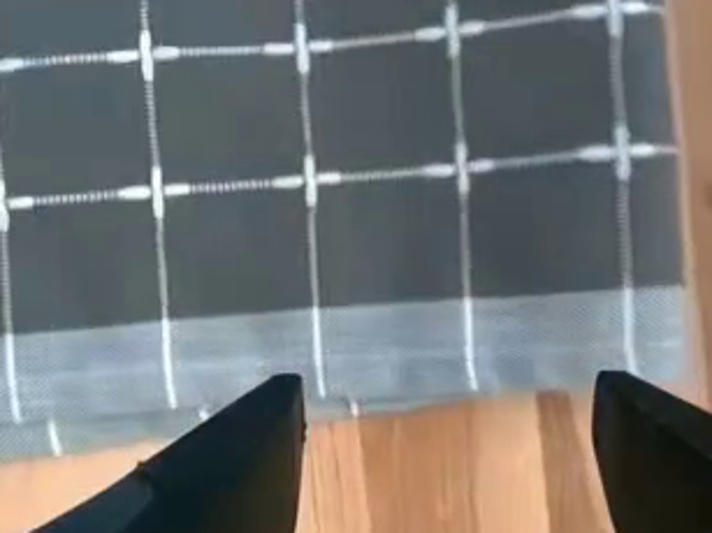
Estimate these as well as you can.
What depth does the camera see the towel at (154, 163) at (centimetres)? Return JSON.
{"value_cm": 17.4}
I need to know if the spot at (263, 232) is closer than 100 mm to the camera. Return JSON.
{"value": false}
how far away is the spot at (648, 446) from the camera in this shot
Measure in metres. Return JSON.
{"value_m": 0.085}
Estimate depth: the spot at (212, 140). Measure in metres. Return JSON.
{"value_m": 0.175}
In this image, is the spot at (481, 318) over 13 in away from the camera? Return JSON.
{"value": false}
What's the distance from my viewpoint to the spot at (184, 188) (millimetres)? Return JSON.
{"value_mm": 175}
